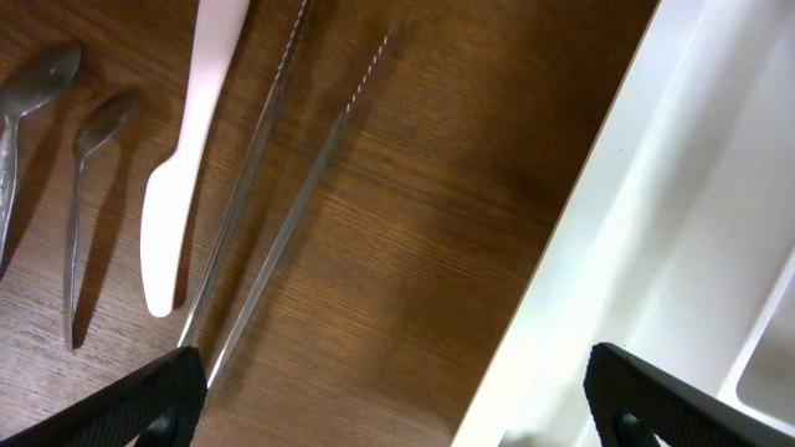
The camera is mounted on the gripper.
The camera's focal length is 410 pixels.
**What's the distance between the gripper's fingertips and the white plastic knife?**
6 inches

